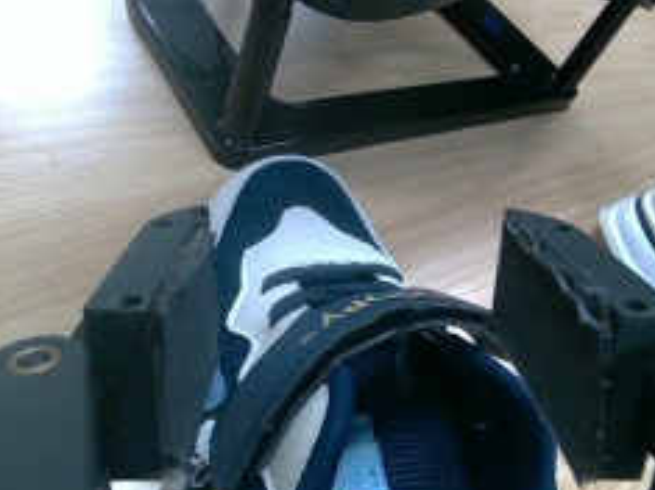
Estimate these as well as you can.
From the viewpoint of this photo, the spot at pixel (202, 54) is 309 mm away.
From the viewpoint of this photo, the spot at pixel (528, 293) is 100 mm away.
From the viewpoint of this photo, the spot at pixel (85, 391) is 67 mm away.
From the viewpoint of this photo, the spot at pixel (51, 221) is 234 mm away.
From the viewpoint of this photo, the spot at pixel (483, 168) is 344 mm away.
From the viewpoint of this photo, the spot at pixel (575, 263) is 90 mm away.
